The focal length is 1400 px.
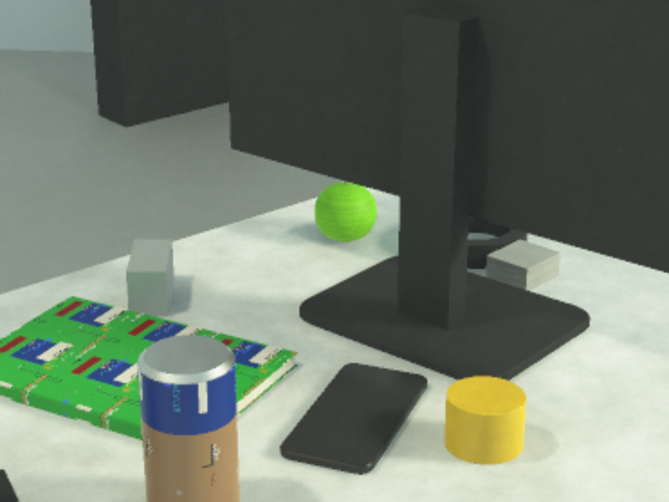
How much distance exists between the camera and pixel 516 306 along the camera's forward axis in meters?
1.270

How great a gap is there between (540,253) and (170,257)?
34.9 centimetres

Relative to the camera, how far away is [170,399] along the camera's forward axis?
918 mm

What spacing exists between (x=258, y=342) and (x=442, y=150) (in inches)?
9.11

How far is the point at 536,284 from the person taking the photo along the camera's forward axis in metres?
1.330

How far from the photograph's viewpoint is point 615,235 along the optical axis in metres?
1.118

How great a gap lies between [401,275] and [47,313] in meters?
0.318

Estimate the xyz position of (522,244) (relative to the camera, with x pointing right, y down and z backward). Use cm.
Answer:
(17.9, -0.6, -136.3)

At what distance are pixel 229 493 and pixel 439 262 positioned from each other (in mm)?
332

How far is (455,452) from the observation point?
1.052 metres

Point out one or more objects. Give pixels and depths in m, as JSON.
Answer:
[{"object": "block", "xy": [150, 277], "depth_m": 1.256}, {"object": "can", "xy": [190, 432], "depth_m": 0.927}, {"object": "phone", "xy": [354, 418], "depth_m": 1.090}]

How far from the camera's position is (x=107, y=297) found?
1311 millimetres

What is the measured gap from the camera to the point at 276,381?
45.57 inches

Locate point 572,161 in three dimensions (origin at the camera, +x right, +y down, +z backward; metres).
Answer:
(0.187, -0.070, -1.123)

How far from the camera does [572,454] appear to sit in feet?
3.474
